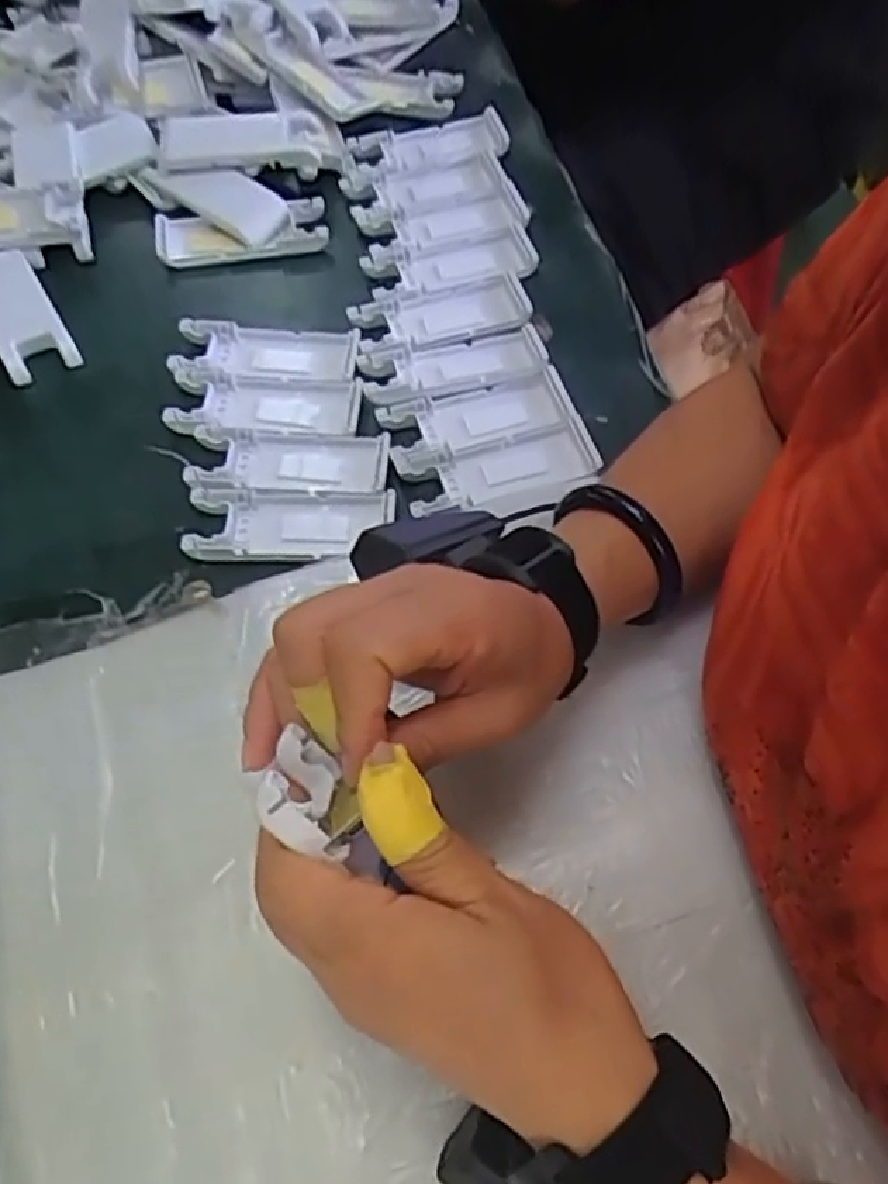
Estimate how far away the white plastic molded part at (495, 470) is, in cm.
44.6
